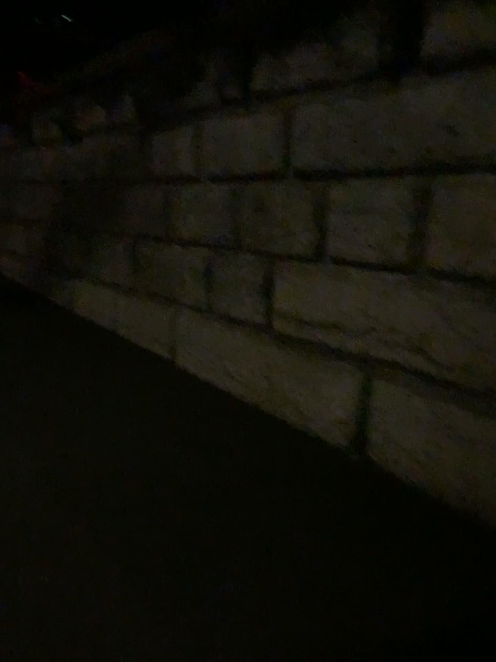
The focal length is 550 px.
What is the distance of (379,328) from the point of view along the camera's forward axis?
8.87 feet

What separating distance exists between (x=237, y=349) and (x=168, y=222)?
117 cm

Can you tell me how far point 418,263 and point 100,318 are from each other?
3187 mm

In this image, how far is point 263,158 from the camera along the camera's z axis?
3229 mm

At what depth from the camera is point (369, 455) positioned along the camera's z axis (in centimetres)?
280

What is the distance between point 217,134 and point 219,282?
37.6 inches

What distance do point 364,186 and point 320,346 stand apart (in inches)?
34.7

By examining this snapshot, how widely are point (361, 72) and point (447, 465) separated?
189 centimetres

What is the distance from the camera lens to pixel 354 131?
8.83 feet

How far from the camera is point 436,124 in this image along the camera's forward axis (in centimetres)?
238

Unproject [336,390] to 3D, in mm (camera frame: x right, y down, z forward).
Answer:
(481, 361, 2975)

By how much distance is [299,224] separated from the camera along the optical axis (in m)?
3.05

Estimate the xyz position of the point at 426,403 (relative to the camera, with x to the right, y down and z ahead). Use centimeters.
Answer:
(84, 37, 257)

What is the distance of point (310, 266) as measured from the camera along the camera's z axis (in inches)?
119

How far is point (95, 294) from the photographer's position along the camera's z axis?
4.93m

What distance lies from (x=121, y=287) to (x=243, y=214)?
157 centimetres

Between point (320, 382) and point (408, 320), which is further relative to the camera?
point (320, 382)

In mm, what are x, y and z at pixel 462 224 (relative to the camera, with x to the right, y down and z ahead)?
(945, -433, 2410)

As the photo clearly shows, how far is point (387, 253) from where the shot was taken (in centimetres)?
263
